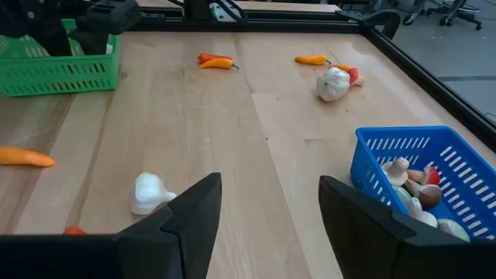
If every pixel's y were replaced by height minus y, which side would the garlic bulb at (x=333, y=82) land on, left or right?
Answer:
right
If the garlic bulb and the orange pepper at (x=222, y=63) were accidentally swapped, on which side of the garlic bulb would the orange pepper at (x=222, y=63) then be, right or left?
Answer:
right
If an object sitting exactly at the photo's centre swapped places with the blue basket at (x=431, y=146), which way would that object move, right or left?
Answer:
right
